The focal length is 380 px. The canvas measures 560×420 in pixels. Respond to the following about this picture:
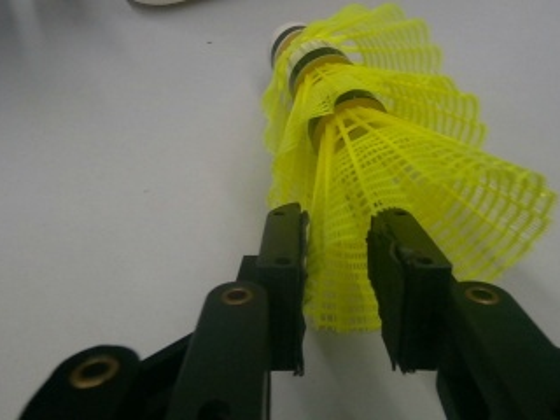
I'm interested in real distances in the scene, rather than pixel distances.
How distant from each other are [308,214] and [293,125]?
28 mm

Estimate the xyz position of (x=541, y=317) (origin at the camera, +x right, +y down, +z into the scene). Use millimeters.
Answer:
(82, 34, 113)

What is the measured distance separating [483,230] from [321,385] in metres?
0.073

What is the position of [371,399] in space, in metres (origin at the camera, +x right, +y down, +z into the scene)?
(0.026, 0.054, 0.105)

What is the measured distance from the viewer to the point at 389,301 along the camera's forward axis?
76 millimetres

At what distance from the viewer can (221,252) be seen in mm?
135

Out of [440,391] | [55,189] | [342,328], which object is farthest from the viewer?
[55,189]

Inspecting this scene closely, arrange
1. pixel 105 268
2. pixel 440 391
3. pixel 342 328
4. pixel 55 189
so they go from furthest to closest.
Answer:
pixel 55 189, pixel 105 268, pixel 342 328, pixel 440 391

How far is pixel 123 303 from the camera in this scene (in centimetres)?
12.8

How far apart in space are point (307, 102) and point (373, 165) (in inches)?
1.22

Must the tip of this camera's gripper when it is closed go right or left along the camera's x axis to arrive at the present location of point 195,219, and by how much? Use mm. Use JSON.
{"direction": "left", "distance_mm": 47}

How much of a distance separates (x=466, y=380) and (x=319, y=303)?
39 mm

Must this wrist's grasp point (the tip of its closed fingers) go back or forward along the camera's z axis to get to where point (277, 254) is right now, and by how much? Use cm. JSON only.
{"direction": "back", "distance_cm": 3.6}

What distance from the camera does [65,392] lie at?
0.054m

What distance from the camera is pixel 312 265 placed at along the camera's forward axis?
9.0cm

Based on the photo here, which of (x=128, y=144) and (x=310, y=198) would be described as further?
(x=128, y=144)

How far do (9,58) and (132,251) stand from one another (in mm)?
150

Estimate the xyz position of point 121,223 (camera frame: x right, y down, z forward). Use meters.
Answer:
(-0.059, 0.005, 0.146)

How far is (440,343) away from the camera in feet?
0.229

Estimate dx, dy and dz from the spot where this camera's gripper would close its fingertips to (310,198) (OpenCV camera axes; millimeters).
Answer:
(-7, -10, -3)

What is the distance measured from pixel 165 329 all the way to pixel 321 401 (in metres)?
0.053

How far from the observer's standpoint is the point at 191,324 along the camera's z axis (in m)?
0.122

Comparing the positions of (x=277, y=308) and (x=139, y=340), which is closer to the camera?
(x=277, y=308)

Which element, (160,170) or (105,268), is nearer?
(105,268)

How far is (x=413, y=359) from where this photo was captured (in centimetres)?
7.3

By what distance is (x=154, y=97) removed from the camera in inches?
7.26

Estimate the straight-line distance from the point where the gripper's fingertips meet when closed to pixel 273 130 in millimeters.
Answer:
67
